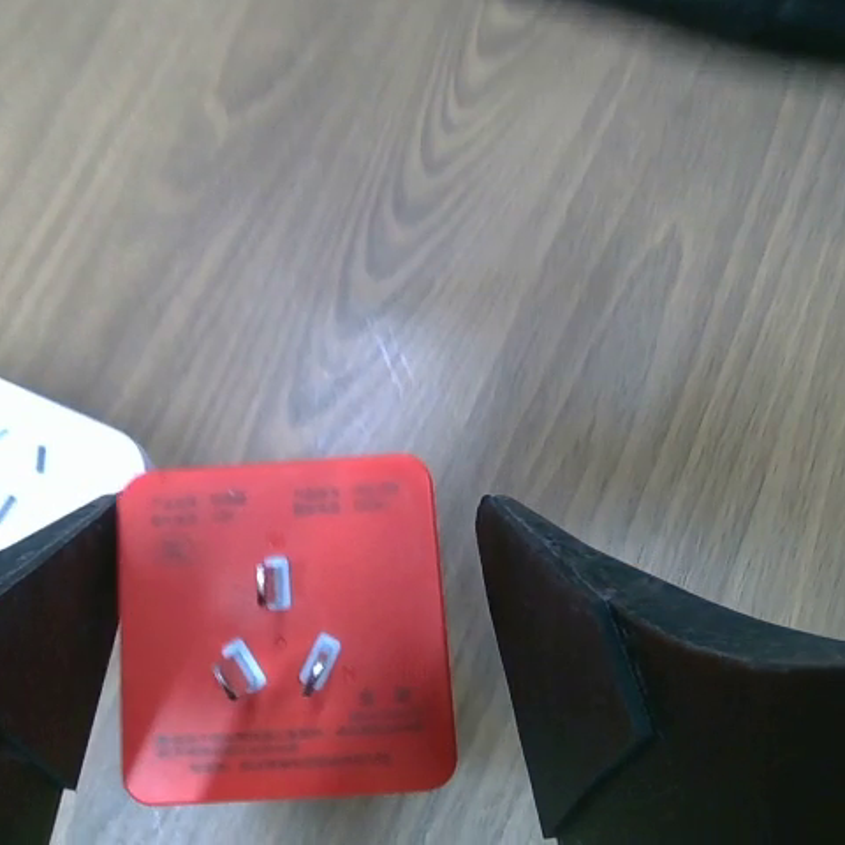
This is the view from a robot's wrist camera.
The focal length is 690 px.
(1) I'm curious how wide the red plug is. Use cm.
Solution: About 6 cm
